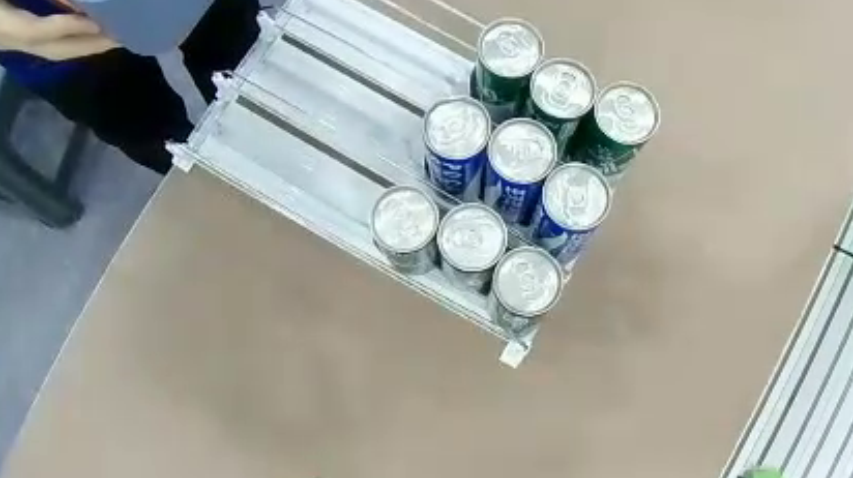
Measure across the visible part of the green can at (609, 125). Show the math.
Real span ≈ 4.6 cm
Edge pixels: (590, 112), (640, 146)
Span in the image = sqrt((640 - 590)^2 + (146 - 112)^2) = 60 px
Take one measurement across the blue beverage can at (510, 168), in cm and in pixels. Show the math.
Real span ≈ 4.4 cm
Edge pixels: (486, 158), (541, 181)
Span in the image = sqrt((541 - 486)^2 + (181 - 158)^2) = 60 px
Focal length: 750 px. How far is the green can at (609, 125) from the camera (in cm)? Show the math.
Depth = focal length * real span / span in the image = 750 * 4.6 / 60 = 57.5 cm
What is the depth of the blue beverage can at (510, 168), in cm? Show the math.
Depth = focal length * real span / span in the image = 750 * 4.4 / 60 = 55.0 cm
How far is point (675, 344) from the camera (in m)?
0.680
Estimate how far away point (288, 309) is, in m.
0.646
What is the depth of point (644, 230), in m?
0.696
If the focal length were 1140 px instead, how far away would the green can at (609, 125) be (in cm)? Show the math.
Depth = focal length * real span / span in the image = 1140 * 4.6 / 60 = 87.4 cm
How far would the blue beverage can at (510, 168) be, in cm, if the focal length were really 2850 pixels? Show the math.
Depth = focal length * real span / span in the image = 2850 * 4.4 / 60 = 209.0 cm
